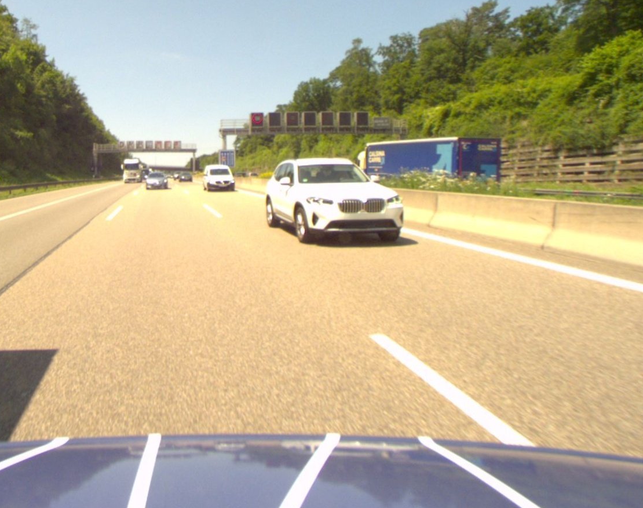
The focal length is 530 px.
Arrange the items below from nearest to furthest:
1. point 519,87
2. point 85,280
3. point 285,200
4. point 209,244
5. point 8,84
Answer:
point 85,280
point 209,244
point 285,200
point 519,87
point 8,84

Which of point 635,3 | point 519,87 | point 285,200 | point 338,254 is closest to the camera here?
point 338,254

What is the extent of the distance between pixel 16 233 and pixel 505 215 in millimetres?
11354

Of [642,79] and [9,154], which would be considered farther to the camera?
[9,154]

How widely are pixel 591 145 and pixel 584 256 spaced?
3663 cm

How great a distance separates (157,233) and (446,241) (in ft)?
21.3

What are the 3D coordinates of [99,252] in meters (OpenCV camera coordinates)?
(-4.37, 0.07, 9.78)

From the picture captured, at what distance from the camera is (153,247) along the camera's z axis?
34.3 feet

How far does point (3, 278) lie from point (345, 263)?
552 centimetres

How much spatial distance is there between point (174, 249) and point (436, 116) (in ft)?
185

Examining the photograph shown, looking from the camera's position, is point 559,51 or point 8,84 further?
point 559,51

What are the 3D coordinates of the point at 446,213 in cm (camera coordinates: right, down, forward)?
(249, -98, 1324)

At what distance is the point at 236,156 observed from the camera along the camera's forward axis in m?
56.2

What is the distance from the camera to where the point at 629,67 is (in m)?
40.0

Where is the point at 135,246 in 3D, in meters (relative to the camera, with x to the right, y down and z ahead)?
(-3.92, -0.07, 10.60)

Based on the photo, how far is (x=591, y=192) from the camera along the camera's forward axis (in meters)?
36.9

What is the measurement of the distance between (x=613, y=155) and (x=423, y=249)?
3507 cm

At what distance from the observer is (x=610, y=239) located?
9.27 m

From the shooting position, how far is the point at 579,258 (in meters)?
9.64

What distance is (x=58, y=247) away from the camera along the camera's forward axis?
10.3 m

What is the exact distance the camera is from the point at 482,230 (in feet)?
39.4

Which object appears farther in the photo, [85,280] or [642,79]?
[642,79]

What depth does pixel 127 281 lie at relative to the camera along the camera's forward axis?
7450mm
